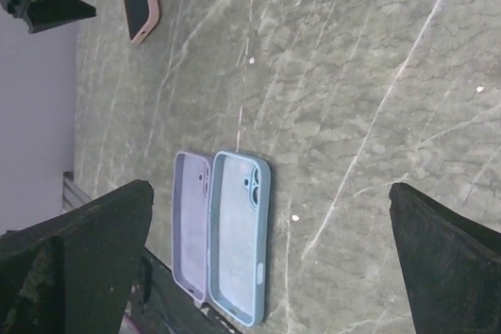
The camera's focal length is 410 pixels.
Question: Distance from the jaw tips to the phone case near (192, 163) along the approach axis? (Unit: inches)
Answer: About 7 inches, forward only.

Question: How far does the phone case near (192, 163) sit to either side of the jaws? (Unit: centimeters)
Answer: Approximately 9 centimeters to the left.

